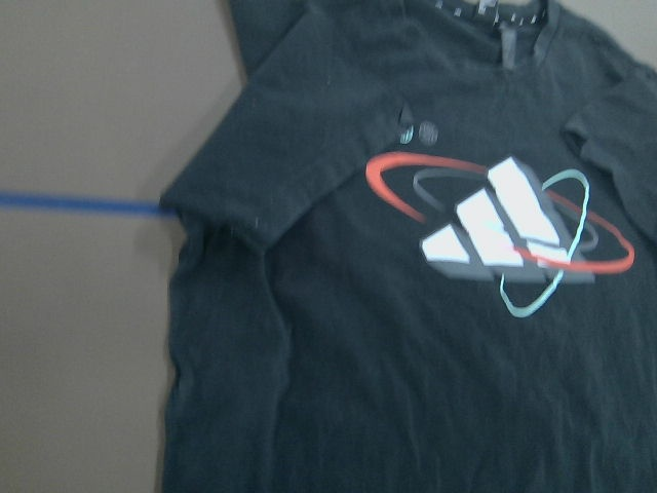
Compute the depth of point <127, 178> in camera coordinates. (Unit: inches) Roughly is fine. 12 inches.
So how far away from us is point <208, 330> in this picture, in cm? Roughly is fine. 29 centimetres.
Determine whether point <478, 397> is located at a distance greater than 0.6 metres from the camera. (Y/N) N.
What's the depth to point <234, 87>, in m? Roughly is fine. 0.36 metres.
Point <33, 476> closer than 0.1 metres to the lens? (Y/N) N.
